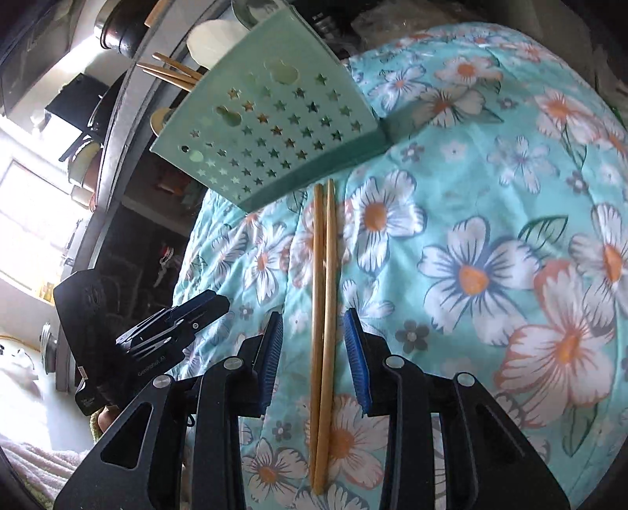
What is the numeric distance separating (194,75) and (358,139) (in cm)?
17.5

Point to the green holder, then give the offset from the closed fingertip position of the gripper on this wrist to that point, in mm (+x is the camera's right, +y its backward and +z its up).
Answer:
(275, 130), offset (-30, -46, 141)

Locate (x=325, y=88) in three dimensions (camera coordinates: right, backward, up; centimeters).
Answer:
(1.0, -14.0, 12.1)

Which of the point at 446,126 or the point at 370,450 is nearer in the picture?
the point at 370,450

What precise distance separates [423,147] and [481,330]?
123 mm

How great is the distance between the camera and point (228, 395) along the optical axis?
0.063 meters

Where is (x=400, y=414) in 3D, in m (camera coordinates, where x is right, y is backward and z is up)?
(0.025, -0.054, -0.043)

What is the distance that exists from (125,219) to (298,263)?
145.0 cm

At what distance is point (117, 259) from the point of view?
43.47 inches

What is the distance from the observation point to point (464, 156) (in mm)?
121

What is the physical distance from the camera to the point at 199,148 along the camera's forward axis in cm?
18.8

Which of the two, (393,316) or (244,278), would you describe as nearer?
(393,316)

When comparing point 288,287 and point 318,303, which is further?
point 288,287

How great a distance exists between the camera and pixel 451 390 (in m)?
0.064

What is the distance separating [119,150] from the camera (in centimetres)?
43.8

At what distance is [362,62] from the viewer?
0.251m

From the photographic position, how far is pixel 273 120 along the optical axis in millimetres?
166

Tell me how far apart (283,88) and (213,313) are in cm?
18.8
